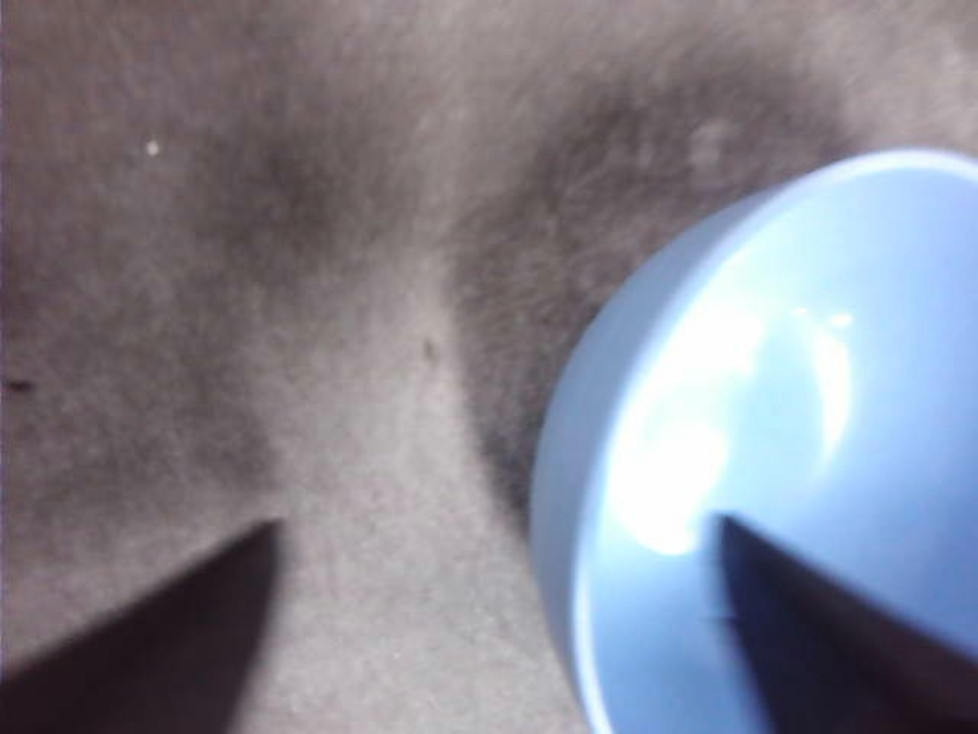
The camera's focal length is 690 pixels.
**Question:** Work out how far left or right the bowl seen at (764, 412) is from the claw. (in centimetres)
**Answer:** 6.5 cm to the right, more or less.

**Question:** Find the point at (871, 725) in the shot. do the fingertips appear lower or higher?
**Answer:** In the shot, the fingertips appear higher than the point at (871, 725).

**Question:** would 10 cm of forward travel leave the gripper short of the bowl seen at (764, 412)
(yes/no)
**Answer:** No.

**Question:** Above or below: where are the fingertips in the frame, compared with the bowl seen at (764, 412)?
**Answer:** The fingertips appear below the bowl seen at (764, 412) in the frame.

